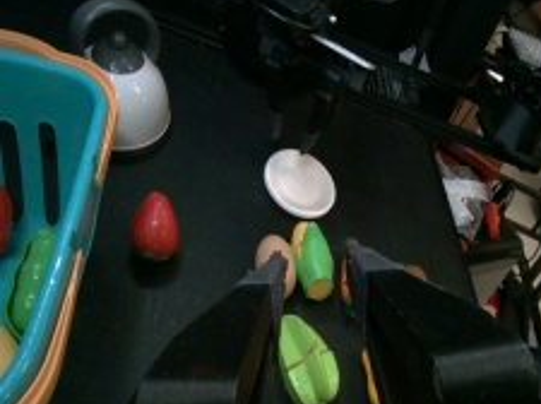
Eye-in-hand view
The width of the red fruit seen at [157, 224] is 4.4 centimeters.
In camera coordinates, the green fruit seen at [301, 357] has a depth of 33.6 centimeters.
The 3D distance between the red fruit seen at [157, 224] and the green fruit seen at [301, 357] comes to 16.5 centimeters.
